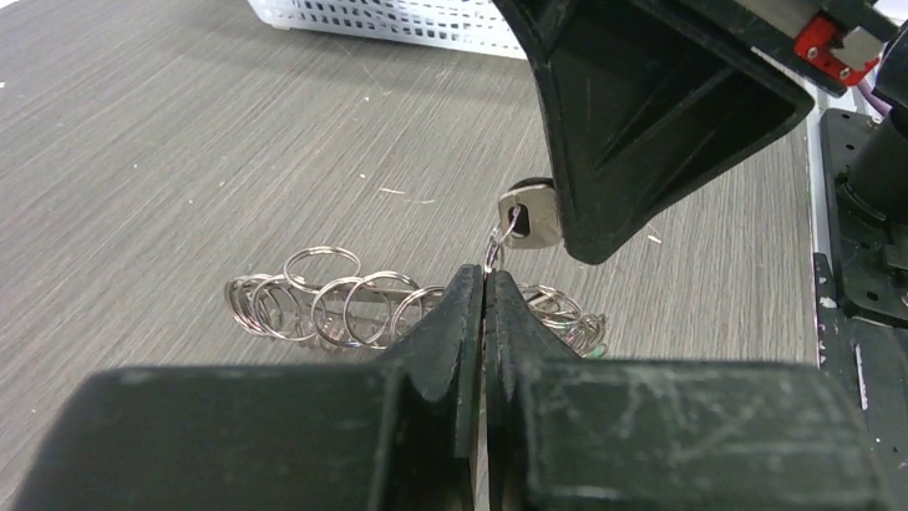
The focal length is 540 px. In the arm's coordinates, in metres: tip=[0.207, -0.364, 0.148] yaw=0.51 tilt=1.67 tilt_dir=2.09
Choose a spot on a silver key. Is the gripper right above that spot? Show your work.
Silver key: pixel (526, 202)
Where the gripper would land: (480, 463)
Error right in the image ≈ 0.012 m
Error up in the image ≈ 0.026 m
Image right, in the arm's axes = (cos(yaw), sin(yaw)) = (cos(0.51), sin(0.51)) = (0.873, 0.488)
Image up, in the arm's axes = (-sin(yaw), cos(yaw)) = (-0.488, 0.873)
Move = error right × image right + error up × image up = 0.012 × (0.873, 0.488) + 0.026 × (-0.488, 0.873) = (-0.002, 0.029) m
Target = tip + move = (0.207, -0.364) + (-0.002, 0.029) = (0.205, -0.335) m
Length of the move = √((-0.002)² + 0.029²) = 0.029 m
Lined up (within 0.02 m)? 0.029 ≥ 0.02, so no
